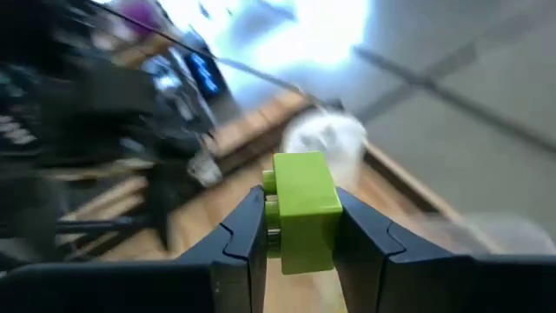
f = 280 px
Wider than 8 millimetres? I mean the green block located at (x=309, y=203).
yes

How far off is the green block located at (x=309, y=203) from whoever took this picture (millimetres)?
Roughly 88 millimetres.

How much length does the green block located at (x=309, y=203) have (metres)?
About 0.043 metres.

